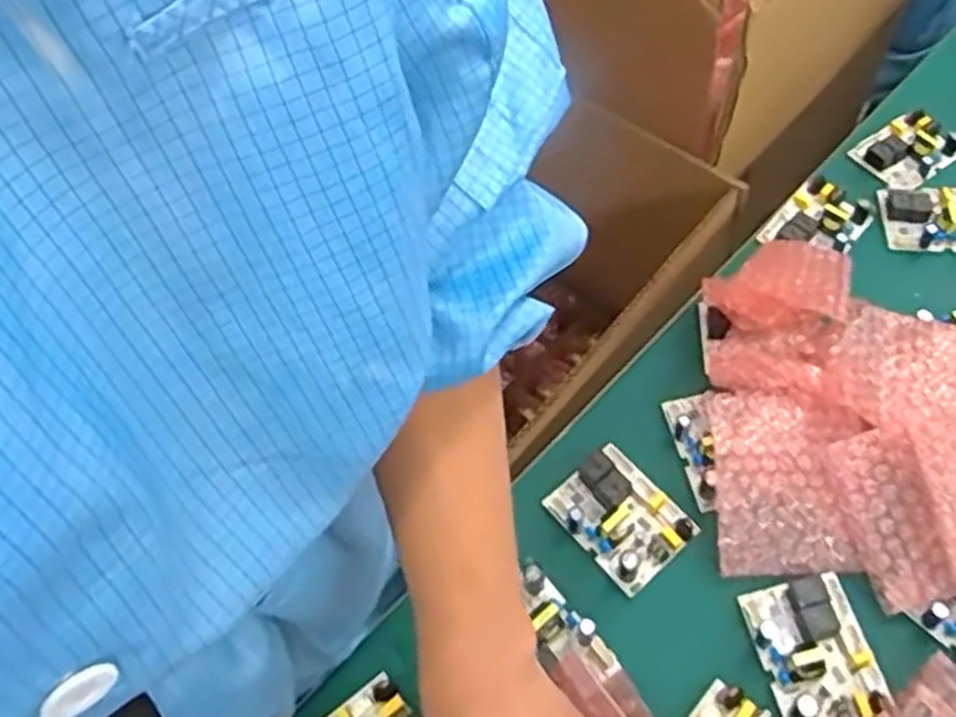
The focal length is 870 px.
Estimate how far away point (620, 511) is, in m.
0.533
